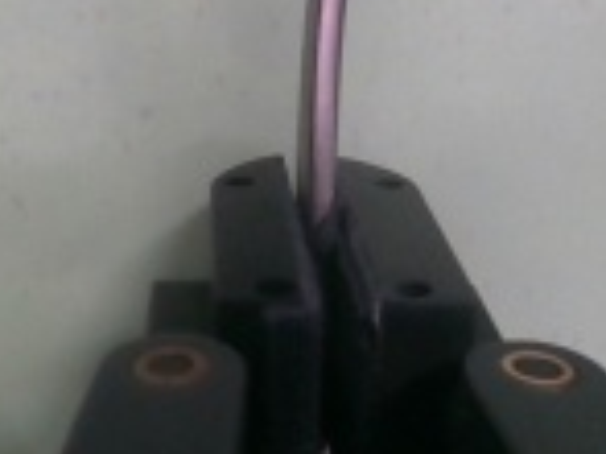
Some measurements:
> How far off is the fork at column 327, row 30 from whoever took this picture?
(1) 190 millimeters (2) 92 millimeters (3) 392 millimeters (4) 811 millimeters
(2)
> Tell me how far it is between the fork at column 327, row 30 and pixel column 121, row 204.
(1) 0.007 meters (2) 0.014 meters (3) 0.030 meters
(3)
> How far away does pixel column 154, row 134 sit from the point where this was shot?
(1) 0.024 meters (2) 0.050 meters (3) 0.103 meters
(3)
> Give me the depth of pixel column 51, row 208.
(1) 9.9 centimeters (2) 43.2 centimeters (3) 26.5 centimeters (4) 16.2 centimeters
(1)
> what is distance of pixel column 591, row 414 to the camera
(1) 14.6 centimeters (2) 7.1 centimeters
(2)
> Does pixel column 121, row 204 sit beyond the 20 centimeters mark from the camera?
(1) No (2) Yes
(1)
